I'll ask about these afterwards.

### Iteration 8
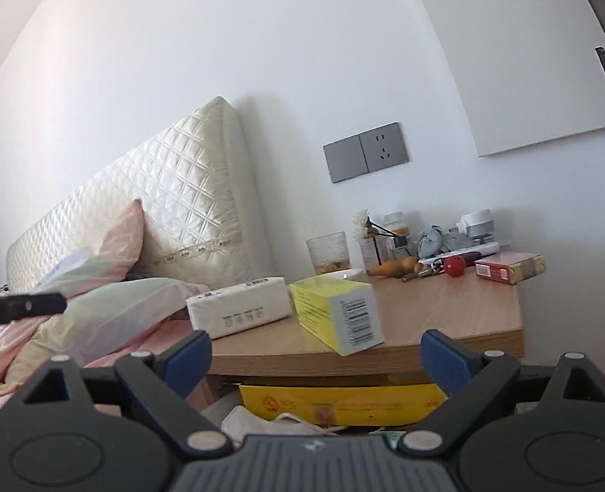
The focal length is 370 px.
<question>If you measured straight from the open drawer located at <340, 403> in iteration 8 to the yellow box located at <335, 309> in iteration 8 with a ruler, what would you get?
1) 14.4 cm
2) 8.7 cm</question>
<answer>1</answer>

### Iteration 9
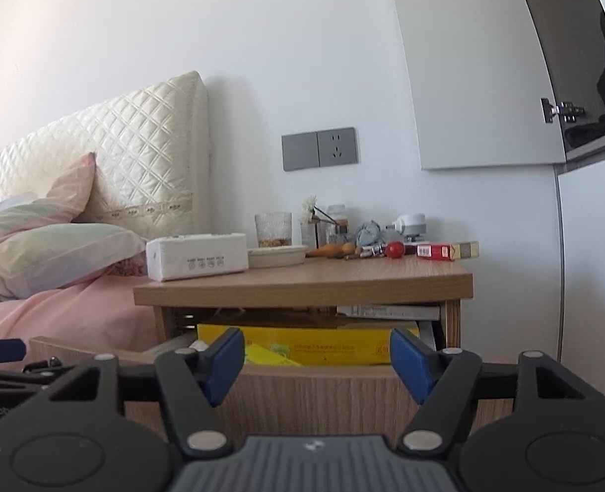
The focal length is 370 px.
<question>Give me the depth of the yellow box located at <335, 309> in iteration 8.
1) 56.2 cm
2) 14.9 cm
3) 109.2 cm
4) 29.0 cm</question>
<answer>4</answer>
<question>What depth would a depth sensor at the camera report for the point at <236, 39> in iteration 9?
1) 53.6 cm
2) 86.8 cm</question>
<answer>2</answer>
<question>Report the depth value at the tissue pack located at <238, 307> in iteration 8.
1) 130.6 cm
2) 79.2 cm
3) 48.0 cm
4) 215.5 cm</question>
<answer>3</answer>
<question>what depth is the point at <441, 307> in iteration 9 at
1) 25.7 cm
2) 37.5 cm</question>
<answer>2</answer>
